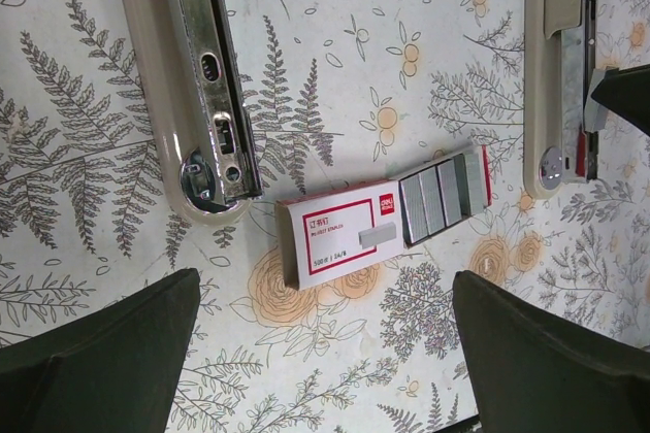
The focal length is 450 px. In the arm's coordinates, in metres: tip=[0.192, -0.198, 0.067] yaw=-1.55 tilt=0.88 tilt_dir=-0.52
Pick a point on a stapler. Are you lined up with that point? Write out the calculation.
Stapler: at (174, 2)
Spot straight below the gripper: (256, 246)
Error right in the image ≈ -0.038 m
Error up in the image ≈ 0.091 m
Image right, in the arm's axes = (cos(yaw), sin(yaw)) = (cos(-1.55), sin(-1.55)) = (0.021, -1.000)
Image up, in the arm's axes = (-sin(yaw), cos(yaw)) = (1.000, 0.021)
Move = error right * image right + error up * image up = -0.038 * (0.021, -1.000) + 0.091 * (1.000, 0.021) = (0.090, 0.040) m
Target = tip + move = (0.192, -0.198) + (0.090, 0.040) = (0.282, -0.158) m
Length of the move = sqrt(0.090^2 + 0.040^2) = 0.098 m
Lined up (within 0.02 m)? 0.098 >= 0.02, so no
